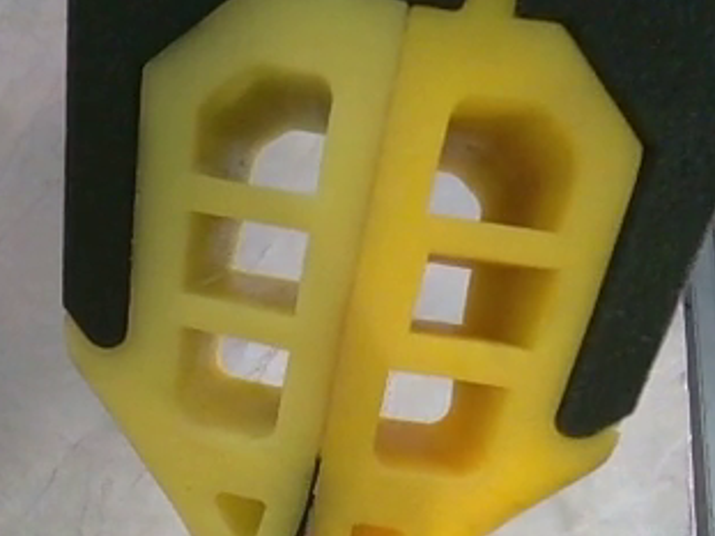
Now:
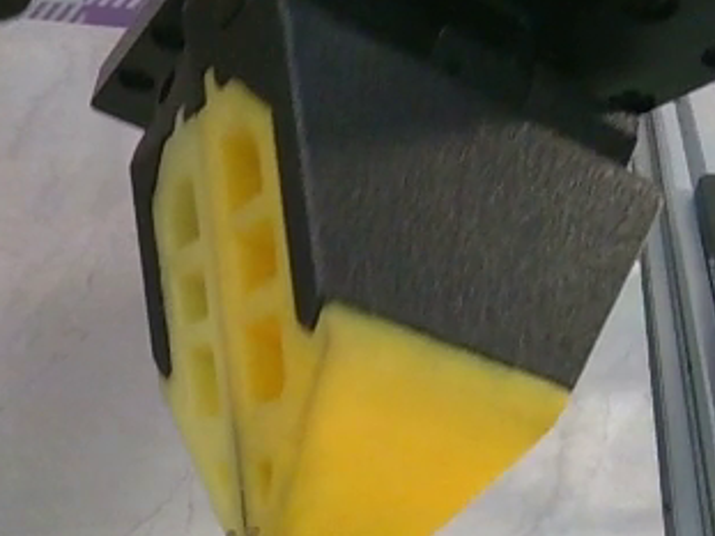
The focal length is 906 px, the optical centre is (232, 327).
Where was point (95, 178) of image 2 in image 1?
out of view
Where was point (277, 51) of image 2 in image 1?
moved
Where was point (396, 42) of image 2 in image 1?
moved
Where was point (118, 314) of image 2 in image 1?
hidden
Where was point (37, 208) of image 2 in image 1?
[12, 13]
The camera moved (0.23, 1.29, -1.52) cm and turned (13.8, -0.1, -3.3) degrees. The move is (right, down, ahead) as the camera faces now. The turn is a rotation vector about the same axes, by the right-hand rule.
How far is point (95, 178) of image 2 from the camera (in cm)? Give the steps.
Same point in image 1: out of view, so can't triangulate
Depth ≈ 49.5 cm
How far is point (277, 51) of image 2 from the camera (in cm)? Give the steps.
Same point in image 1: it moved, so can't triangulate
Depth ≈ 10.0 cm
